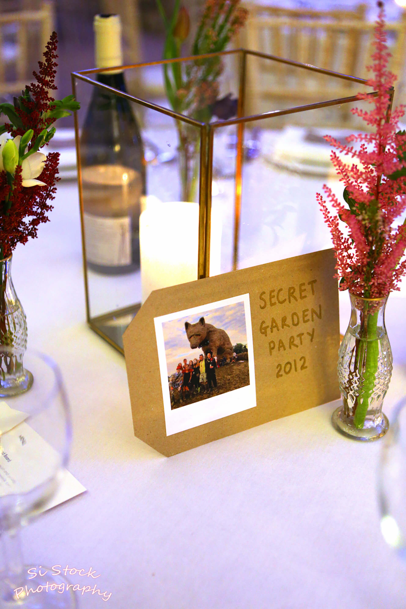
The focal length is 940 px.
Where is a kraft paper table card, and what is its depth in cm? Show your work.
Position in the image: (242, 379)
Endpoints: (132, 405), (337, 295)
Span in pixels = sqrt((337 - 132)^2 + (405 - 295)^2) = 233 px
Physical span: about 21.5 cm
Depth = focal length * physical span / span in pixels = 940 * 21.5 / 233 = 86.7 cm
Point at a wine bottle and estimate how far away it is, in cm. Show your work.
Position in the image: (111, 162)
Endpoints: (107, 14), (113, 274)
Span in pixels = sqrt((113 - 107)^2 + (274 - 14)^2) = 260 px
Physical span: about 29.3 cm
Depth = focal length * physical span / span in pixels = 940 * 29.3 / 260 = 105.9 cm
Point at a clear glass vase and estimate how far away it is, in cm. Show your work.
Position in the image: (363, 371)
Endpoints: (360, 438), (368, 298)
Span in pixels = sqrt((368 - 360)^2 + (438 - 298)^2) = 140 px
Physical span: about 12.9 cm
Depth = focal length * physical span / span in pixels = 940 * 12.9 / 140 = 86.6 cm
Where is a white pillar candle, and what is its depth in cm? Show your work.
Position in the image: (173, 245)
Endpoints: (143, 302), (194, 203)
Span in pixels = sqrt((194 - 143)^2 + (302 - 203)^2) = 111 px
Physical span: about 11.0 cm
Depth = focal length * physical span / span in pixels = 940 * 11.0 / 111 = 93.2 cm
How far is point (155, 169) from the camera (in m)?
1.113
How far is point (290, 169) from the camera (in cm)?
123.2
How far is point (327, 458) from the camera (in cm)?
85.6
